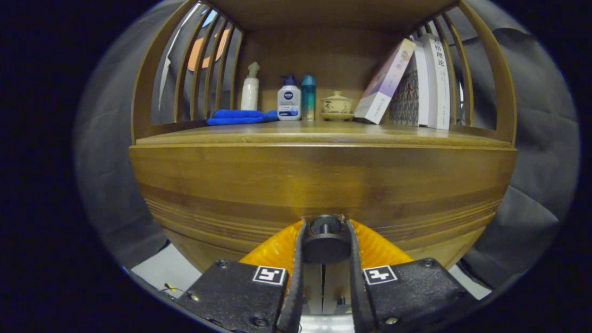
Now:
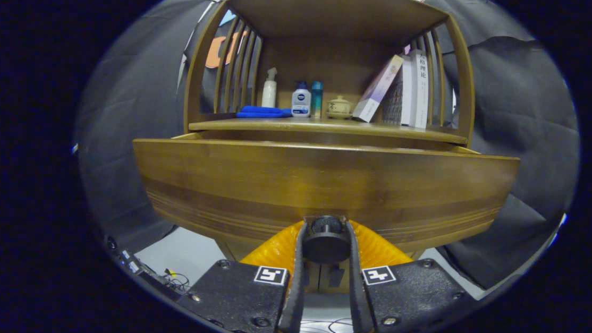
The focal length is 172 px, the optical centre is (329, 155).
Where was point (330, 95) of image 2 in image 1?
[325, 91]
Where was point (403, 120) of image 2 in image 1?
[420, 119]
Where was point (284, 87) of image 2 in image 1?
[268, 85]
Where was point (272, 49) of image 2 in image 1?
[254, 42]
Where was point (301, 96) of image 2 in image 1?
[288, 95]
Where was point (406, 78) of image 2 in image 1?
[421, 68]
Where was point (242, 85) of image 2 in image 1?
[217, 86]
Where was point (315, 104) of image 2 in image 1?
[307, 104]
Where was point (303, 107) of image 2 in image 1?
[291, 108]
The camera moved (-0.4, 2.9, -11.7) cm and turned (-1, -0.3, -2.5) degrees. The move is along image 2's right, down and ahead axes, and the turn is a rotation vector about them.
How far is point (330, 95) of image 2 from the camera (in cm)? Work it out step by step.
Same point in image 1: (325, 91)
Lens distortion: too large to triangulate
Depth by eye: about 56.9 cm
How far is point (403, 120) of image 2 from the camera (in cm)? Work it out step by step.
Same point in image 1: (420, 119)
Lens distortion: too large to triangulate
Depth by eye: about 43.8 cm
